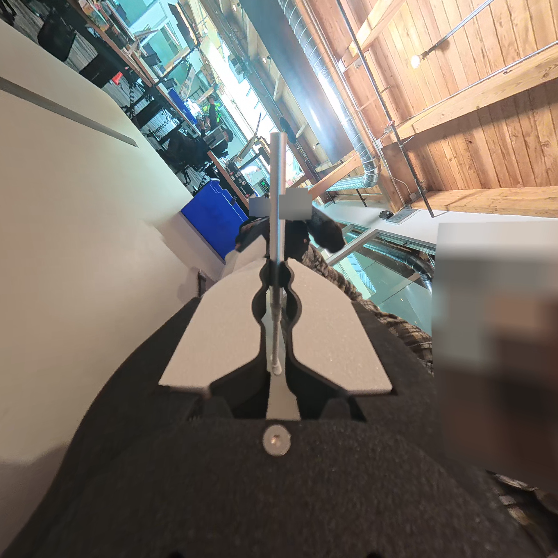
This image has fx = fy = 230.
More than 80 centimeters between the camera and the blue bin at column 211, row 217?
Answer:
No.
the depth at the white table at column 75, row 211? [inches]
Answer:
9.3 inches.
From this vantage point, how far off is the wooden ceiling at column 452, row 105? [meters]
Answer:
2.368 meters.
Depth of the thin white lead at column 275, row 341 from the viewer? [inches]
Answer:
5.9 inches.
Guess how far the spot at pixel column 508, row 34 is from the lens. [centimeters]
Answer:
196.2 centimeters.
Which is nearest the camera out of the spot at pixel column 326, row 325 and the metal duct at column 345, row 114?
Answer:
The spot at pixel column 326, row 325.
